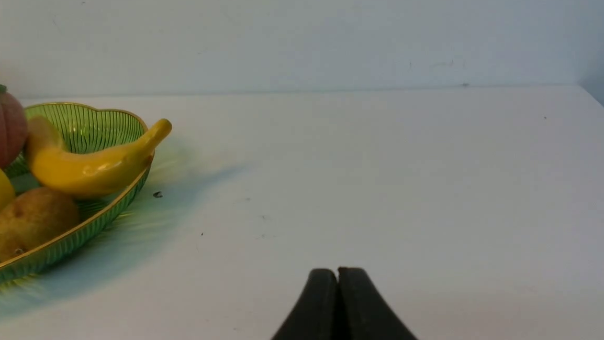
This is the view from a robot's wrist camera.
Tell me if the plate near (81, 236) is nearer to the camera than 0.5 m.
Yes.
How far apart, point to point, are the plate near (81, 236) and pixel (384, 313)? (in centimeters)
Around 31.9 cm.
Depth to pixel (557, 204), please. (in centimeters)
Around 40.1 cm.
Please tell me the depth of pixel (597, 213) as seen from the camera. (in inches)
Around 15.2 in.
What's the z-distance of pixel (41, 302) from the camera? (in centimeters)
Around 34.9 cm.
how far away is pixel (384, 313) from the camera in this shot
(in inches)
Around 3.5 in.
